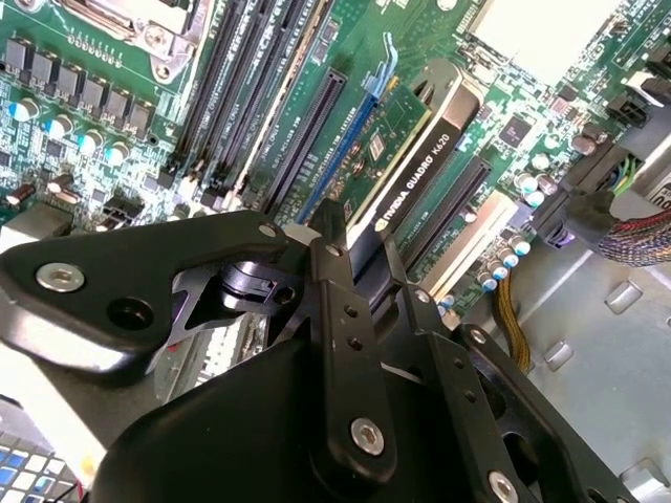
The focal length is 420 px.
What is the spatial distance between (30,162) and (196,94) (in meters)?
0.091

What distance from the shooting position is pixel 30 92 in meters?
0.183

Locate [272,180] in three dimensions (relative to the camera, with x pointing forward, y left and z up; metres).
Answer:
(0.204, 0.031, 0.034)

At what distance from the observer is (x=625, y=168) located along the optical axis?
0.580ft

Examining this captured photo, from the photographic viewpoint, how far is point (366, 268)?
5.62 inches

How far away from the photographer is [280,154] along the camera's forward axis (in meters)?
0.199

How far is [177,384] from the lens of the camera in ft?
0.578

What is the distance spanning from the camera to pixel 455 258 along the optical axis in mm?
217

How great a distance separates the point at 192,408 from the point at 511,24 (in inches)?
7.30

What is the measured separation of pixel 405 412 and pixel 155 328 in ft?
0.159

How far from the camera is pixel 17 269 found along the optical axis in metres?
0.062

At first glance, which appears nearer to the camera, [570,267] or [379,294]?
[379,294]

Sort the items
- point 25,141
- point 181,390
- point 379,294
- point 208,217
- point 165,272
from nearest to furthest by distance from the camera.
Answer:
1. point 165,272
2. point 208,217
3. point 379,294
4. point 181,390
5. point 25,141

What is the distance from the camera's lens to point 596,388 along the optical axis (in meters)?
0.169

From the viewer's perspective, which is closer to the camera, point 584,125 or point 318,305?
point 318,305

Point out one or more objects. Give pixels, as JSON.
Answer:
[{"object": "gpu", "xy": [420, 173]}]

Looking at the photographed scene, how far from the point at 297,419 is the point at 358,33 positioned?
0.527ft

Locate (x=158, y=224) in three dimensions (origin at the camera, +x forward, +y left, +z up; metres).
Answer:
(0.089, 0.038, 0.006)
